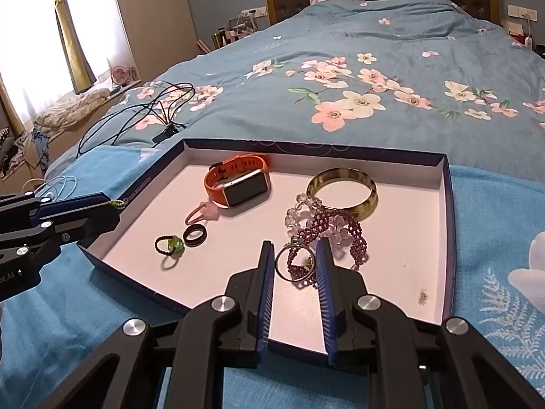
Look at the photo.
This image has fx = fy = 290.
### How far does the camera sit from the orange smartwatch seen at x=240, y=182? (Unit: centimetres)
About 26.0 centimetres from the camera.

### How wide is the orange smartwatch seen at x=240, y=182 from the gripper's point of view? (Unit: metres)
0.062 metres, roughly.

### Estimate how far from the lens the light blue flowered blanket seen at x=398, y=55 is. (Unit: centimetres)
Maybe 85.8 centimetres.

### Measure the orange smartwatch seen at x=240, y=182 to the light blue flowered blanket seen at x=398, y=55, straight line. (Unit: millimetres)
Straight line: 828 millimetres.

